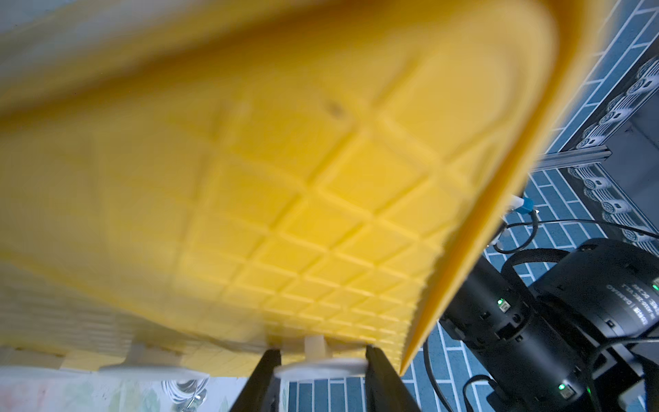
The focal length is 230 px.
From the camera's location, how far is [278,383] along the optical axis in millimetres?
84

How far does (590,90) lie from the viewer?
1.836ft

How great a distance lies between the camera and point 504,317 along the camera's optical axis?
0.478 ft

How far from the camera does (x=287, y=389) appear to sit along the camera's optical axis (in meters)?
0.558

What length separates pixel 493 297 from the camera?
14.9 cm

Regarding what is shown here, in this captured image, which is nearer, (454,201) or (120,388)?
(454,201)

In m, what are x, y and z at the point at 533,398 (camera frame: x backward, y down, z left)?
(-0.145, 0.105, -0.135)

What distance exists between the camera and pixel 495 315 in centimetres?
14.7

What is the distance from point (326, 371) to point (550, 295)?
17.9 cm

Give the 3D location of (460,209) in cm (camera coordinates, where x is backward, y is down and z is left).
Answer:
(-5.0, -0.2, -3.0)

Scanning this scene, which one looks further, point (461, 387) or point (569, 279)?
point (461, 387)

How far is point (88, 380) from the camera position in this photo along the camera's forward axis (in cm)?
17.2

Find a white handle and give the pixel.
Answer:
[314, 368]

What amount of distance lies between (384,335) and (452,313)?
0.348ft

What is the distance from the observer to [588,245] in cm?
18.2

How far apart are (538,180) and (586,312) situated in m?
0.790

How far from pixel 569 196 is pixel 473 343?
82.0cm

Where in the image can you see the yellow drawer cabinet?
[286,199]

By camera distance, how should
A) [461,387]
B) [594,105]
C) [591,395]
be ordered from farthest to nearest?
[594,105] → [461,387] → [591,395]
